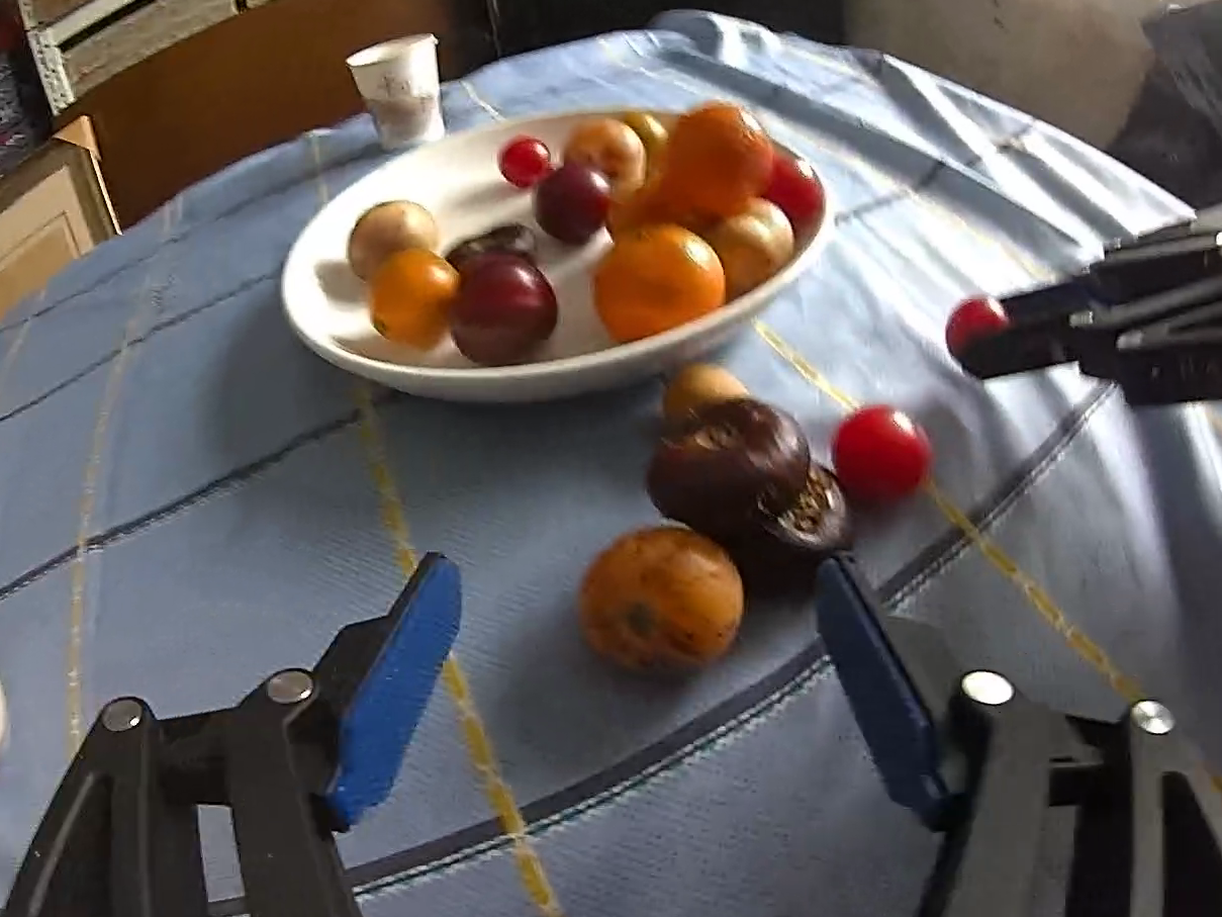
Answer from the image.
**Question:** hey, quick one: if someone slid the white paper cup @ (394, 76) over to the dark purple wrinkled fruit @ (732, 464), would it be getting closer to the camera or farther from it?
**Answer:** Closer.

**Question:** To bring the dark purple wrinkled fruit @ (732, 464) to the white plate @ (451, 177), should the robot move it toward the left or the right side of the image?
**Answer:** Left.

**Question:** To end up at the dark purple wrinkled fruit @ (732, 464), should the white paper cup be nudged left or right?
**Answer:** Right.

